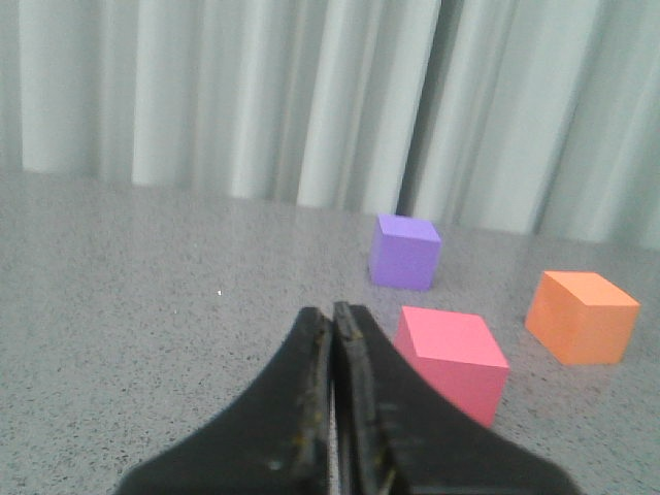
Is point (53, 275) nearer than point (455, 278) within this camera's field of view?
Yes

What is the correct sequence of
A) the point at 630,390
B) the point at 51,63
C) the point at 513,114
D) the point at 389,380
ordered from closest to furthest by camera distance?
1. the point at 389,380
2. the point at 630,390
3. the point at 51,63
4. the point at 513,114

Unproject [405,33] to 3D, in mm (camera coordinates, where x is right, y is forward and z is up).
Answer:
(96, 653, 246)

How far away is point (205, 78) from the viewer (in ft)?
2.246

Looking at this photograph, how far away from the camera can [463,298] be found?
52.4cm

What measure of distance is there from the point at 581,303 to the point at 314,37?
45.6 cm

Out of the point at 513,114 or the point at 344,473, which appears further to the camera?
the point at 513,114

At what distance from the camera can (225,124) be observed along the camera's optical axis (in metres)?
0.697

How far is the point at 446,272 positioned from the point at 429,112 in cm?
24.7

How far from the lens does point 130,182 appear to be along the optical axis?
714 mm

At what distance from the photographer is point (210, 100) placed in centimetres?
69.3

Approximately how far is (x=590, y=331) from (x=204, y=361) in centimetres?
31.8

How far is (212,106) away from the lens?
0.694m

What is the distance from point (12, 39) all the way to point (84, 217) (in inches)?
10.42

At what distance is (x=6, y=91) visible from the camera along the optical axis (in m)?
0.664

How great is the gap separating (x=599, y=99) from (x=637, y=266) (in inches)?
9.35

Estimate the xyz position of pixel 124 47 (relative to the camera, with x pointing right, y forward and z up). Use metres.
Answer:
(-0.266, 0.655, 0.227)

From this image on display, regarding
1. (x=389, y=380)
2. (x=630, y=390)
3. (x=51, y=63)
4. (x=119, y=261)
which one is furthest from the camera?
(x=51, y=63)

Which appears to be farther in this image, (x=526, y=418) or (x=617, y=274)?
(x=617, y=274)

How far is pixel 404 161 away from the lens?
71.3 centimetres

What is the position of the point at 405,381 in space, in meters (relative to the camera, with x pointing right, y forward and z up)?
(0.012, 0.079, -0.024)

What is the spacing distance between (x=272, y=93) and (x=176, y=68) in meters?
0.127

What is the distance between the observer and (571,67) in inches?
26.36
